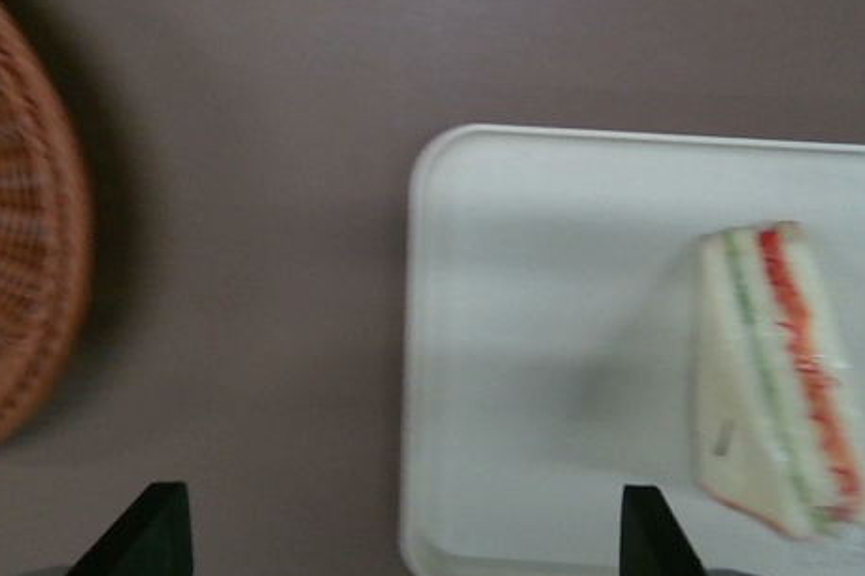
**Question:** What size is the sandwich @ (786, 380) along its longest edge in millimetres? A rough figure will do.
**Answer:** 144

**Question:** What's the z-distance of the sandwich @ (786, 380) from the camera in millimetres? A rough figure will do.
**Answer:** 316

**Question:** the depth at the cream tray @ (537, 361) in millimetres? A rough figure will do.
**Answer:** 396

